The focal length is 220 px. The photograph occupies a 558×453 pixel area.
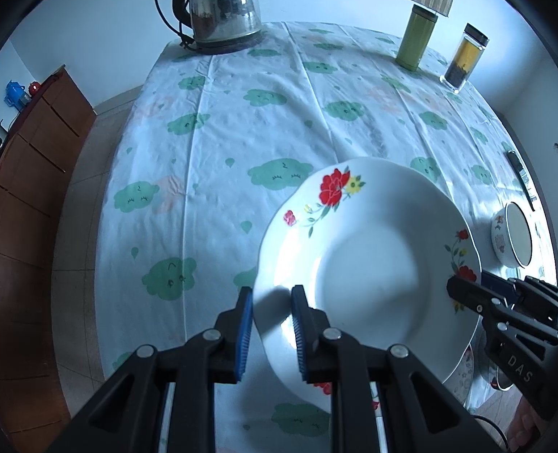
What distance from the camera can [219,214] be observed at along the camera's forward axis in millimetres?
230

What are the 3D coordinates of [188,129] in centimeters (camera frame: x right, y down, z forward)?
(-12.7, -13.9, 27.5)

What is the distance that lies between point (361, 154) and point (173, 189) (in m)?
0.24

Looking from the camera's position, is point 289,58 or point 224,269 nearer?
point 224,269

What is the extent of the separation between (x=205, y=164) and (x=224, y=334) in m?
0.22

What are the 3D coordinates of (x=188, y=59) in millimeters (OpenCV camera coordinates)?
(-197, -378, 360)

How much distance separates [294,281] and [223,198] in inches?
5.61

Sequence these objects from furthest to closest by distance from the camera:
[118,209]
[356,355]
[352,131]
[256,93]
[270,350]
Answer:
[256,93] → [352,131] → [118,209] → [270,350] → [356,355]

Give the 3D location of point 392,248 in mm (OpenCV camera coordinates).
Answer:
(84, 15, 148)

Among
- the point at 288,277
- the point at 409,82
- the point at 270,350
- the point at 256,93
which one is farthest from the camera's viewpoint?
the point at 409,82

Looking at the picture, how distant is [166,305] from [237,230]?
0.361 feet

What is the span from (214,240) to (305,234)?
0.12 meters

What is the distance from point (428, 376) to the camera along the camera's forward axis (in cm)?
4.6

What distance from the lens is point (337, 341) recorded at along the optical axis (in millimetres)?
70

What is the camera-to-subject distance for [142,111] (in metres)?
0.30

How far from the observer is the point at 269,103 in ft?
0.95

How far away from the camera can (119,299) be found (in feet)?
0.64

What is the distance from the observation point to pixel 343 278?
142 mm

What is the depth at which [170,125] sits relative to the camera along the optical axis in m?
0.28

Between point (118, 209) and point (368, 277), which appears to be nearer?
point (368, 277)

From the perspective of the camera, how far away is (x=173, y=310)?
19.5 centimetres

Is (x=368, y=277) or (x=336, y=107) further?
(x=336, y=107)

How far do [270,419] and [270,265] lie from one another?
0.17 m
